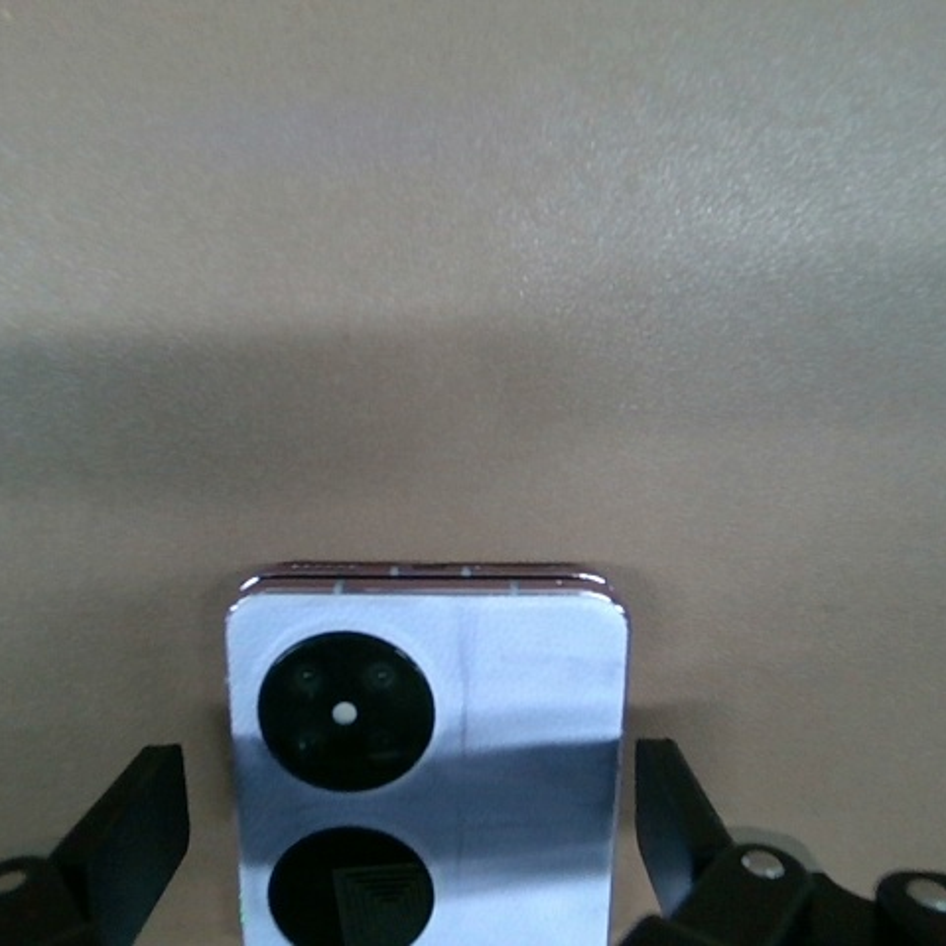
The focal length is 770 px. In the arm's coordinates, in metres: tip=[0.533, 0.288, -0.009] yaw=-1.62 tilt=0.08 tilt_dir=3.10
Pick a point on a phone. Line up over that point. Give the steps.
Phone: at (428, 710)
Going straight down, the gripper lands at: (411, 753)
Gap right in the picture ≈ 0.005 m
Gap up in the picture ≈ 0.022 m
Picture right, in the arm's axes = (cos(yaw), sin(yaw)) = (cos(-1.62), sin(-1.62)) = (-0.049, -0.999)
Picture up, in the arm's axes = (-sin(yaw), cos(yaw)) = (0.999, -0.049)
Move = gap right * picture right + gap up * picture up = 0.005 * (-0.049, -0.999) + 0.022 * (0.999, -0.049) = (0.022, -0.006) m
New position = tip + move = (0.533, 0.288) + (0.022, -0.006) = (0.555, 0.282) m
Distance to move = sqrt(0.022^2 + (-0.006)^2) = 0.023 m
Lined up before the move (within 0.02 m)? 0.023 >= 0.02, so no
